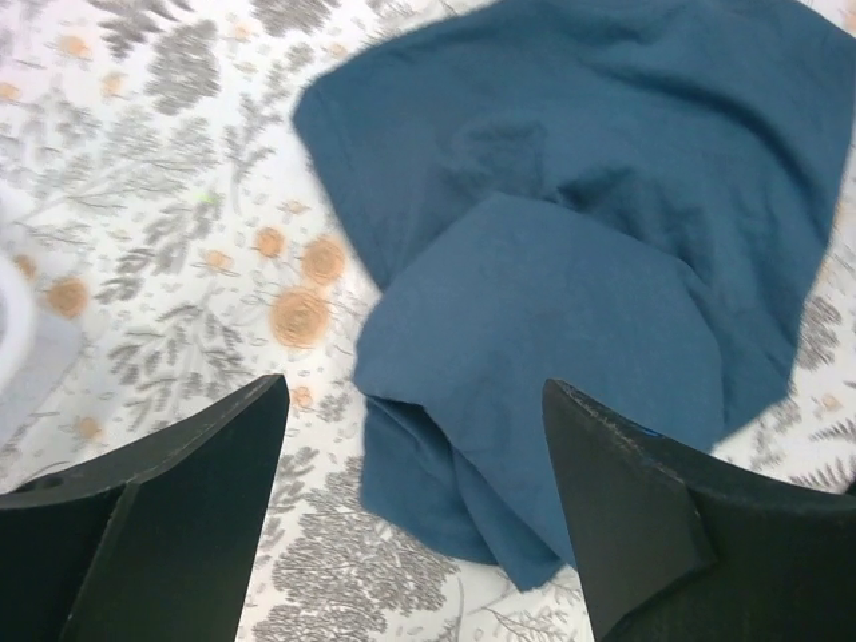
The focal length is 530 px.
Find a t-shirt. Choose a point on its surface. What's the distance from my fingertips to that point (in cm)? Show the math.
Where the fingertips would meet: pixel (412, 389), depth ≈ 14.9 cm
T-shirt: pixel (583, 190), depth ≈ 30.6 cm
Ahead = object depth - fingertip depth = 30.6 - 14.9 = 15.7 cm
Right of the fingertips ≈ 9.9 cm
Down from the fingertips ≈ -9.7 cm
Straight-line distance = √(ahead² + right² + down²) = √(15.7² + 9.9² + (-9.7)²) = 20.9 cm
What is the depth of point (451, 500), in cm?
31.6
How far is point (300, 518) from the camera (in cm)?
33.1
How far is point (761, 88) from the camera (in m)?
0.323
